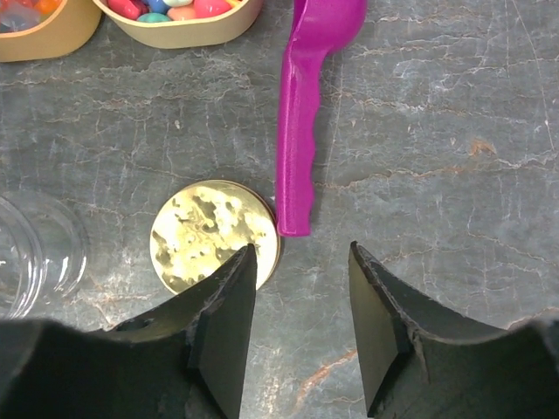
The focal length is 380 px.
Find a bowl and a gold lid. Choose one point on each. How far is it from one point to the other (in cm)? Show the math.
Bowl: pixel (54, 38), depth ≈ 21.4 cm
Gold lid: pixel (214, 218), depth ≈ 24.4 cm
Difference in the image plane ≈ 13.4 cm
Depth difference = 24.4 - 21.4 = 3.0 cm
Distance = √(difference in the image plane² + depth difference²) = √(13.4² + 3.0²) = 13.7 cm
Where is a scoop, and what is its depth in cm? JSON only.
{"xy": [327, 19], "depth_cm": 20.6}
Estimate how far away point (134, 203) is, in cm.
25.0
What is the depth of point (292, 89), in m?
0.223
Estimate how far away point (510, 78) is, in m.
0.269
